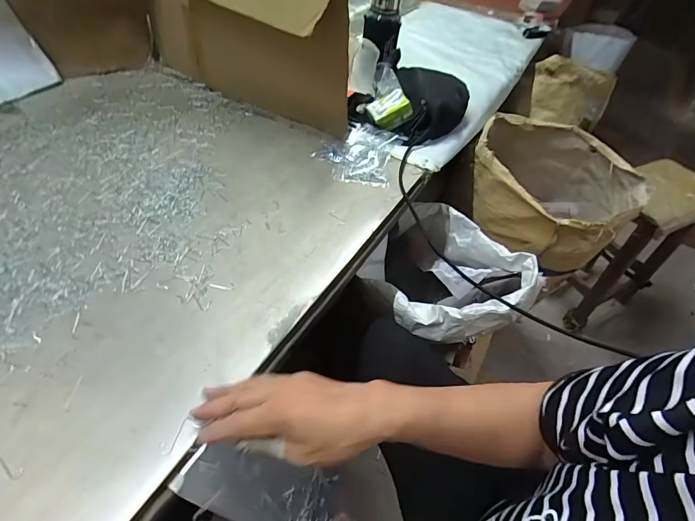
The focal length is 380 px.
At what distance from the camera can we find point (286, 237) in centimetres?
53.3

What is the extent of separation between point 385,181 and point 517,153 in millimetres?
547

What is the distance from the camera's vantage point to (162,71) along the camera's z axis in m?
0.87

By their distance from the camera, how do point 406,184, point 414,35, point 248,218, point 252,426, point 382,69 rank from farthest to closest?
point 414,35 → point 382,69 → point 406,184 → point 248,218 → point 252,426

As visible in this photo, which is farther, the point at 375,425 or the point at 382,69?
the point at 382,69

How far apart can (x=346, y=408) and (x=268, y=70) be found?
0.68m

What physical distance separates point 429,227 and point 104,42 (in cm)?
78.2

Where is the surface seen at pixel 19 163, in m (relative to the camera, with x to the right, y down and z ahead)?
(-0.511, -0.151, 0.599)

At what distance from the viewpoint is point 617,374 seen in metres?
0.31

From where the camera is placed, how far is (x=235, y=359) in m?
0.41

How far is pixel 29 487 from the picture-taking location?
0.32 metres

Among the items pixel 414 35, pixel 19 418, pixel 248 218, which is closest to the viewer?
pixel 19 418

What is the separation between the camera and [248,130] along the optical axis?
28.61 inches

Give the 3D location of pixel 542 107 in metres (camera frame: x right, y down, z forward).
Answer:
(0.744, -0.584, 1.468)

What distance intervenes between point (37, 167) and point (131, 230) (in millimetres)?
227

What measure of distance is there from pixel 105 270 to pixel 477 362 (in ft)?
3.08

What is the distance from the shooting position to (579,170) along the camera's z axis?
106.0 cm

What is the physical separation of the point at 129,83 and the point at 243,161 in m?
0.40

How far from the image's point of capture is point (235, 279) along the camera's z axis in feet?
1.56

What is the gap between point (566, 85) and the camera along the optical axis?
1.39 metres

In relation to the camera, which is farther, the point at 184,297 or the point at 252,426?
the point at 184,297

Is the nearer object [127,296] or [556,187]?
[127,296]

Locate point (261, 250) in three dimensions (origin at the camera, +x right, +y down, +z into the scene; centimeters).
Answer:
(-11.4, -1.3, 51.4)
